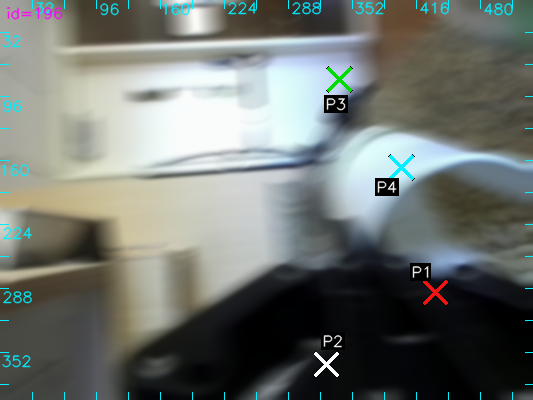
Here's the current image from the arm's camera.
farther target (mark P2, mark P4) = Mark P4.
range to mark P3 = 2.767 meters.
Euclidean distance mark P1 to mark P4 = 0.062 meters.
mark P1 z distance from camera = 0.103 meters.
